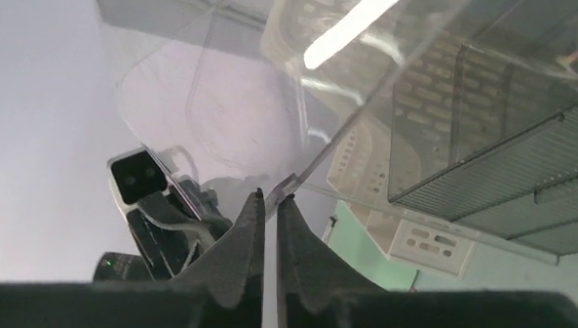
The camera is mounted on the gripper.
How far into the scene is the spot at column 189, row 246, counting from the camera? 12.2 in.
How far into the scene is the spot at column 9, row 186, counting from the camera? 33.3 in.
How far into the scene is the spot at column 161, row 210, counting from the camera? 12.6 in.
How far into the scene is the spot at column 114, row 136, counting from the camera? 34.8 in.
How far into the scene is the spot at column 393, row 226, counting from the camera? 20.4 in.
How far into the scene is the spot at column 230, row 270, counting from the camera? 3.2 in.
